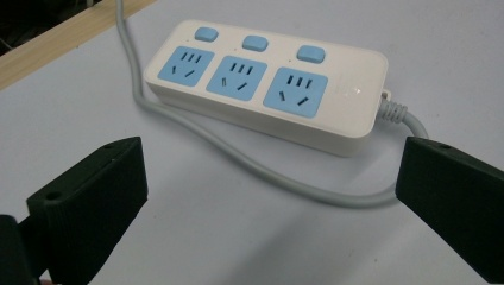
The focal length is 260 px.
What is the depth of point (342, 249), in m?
0.147
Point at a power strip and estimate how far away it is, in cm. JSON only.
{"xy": [293, 87], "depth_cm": 16.8}
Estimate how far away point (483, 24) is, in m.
0.207
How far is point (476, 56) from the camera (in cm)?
19.5
